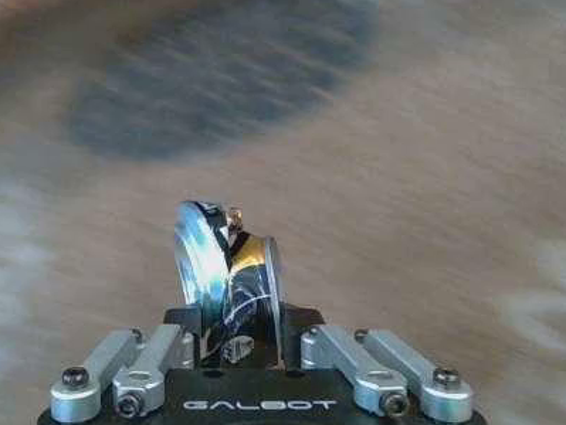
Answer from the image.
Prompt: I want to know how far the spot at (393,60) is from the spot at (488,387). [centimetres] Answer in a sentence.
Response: The distance of the spot at (393,60) from the spot at (488,387) is about 33.6 cm.

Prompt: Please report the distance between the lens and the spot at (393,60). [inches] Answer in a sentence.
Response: In this image, the depth of the spot at (393,60) is roughly 21.0 in.

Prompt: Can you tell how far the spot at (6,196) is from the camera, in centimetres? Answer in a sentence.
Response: The distance between the lens and the spot at (6,196) is 52.0 cm.

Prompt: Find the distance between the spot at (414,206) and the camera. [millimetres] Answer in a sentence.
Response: The distance from the camera to the spot at (414,206) is 389 mm.

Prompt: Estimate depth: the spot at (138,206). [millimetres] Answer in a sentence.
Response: The spot at (138,206) sits 459 mm from the camera.

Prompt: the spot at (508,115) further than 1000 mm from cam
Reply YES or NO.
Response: NO

